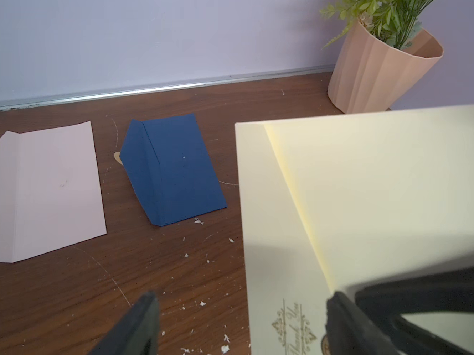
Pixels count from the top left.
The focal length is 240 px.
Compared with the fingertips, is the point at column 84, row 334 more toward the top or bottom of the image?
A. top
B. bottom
B
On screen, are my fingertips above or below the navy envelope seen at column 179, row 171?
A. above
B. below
B
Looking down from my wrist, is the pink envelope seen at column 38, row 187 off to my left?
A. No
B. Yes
B
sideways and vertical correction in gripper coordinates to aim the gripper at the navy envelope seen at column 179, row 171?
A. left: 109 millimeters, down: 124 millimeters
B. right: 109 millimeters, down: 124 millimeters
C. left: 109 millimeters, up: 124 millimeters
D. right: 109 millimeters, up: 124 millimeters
A
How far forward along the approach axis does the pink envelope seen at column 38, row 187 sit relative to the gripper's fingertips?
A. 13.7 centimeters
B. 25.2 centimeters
B
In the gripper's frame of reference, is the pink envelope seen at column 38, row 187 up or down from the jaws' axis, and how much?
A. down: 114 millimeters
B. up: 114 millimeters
A
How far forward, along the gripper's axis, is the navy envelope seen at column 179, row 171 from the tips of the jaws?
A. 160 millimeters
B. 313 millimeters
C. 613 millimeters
B
